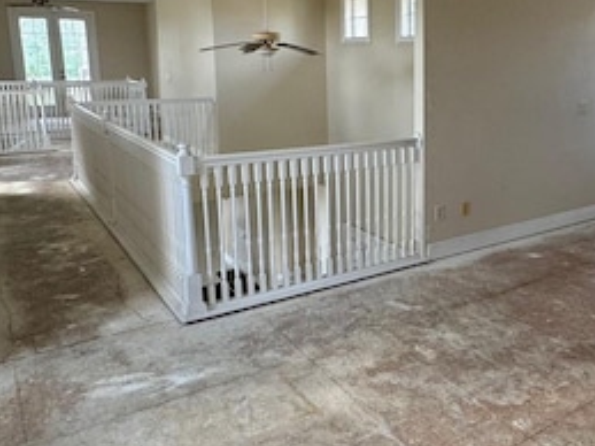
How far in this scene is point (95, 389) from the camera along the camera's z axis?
3.13m

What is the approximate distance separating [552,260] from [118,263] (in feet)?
10.7

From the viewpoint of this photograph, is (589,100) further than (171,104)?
No

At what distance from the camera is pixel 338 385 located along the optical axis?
286cm

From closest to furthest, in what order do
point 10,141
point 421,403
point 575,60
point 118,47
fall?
point 421,403 < point 575,60 < point 10,141 < point 118,47

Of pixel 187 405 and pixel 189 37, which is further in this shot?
pixel 189 37

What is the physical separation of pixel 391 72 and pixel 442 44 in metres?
3.16

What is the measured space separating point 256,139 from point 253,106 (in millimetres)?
446

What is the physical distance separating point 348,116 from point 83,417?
5972 millimetres

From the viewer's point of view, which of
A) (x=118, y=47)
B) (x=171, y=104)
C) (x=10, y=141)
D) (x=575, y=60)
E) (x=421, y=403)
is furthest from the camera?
(x=118, y=47)

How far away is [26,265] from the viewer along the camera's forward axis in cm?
503

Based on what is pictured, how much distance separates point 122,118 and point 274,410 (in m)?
5.89

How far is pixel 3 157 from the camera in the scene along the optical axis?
10029mm

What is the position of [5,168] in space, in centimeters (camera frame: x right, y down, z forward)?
(-366, -81, 905)

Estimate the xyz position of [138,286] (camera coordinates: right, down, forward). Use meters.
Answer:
(-0.97, 0.39, 4.40)

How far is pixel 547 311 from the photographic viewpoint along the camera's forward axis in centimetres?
335

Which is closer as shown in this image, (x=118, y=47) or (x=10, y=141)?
(x=10, y=141)

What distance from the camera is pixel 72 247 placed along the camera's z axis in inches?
212

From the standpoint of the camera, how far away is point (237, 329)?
3.56 m

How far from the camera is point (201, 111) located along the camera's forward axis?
27.0 ft

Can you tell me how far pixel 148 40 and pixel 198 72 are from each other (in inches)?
188

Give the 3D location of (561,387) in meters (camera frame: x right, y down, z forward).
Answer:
(1.25, 0.78, 2.59)

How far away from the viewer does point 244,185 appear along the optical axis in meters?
3.73
